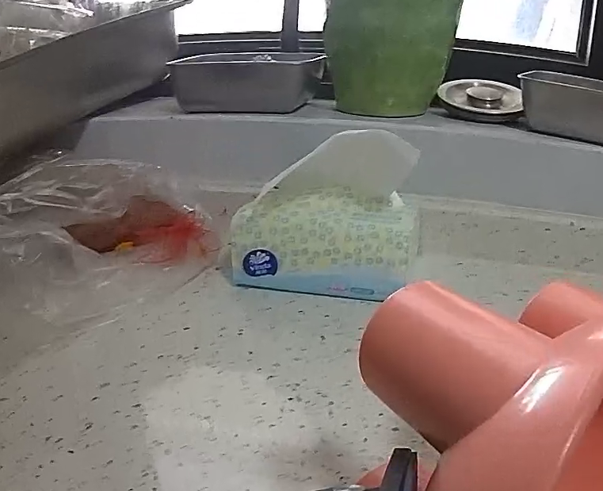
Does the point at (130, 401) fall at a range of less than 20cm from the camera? no
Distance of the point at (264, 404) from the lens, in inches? 12.6in
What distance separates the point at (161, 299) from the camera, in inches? 17.0in
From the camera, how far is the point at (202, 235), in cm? 49.0cm
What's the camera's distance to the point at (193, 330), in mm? 392mm
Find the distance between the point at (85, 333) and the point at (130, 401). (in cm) 9.1cm
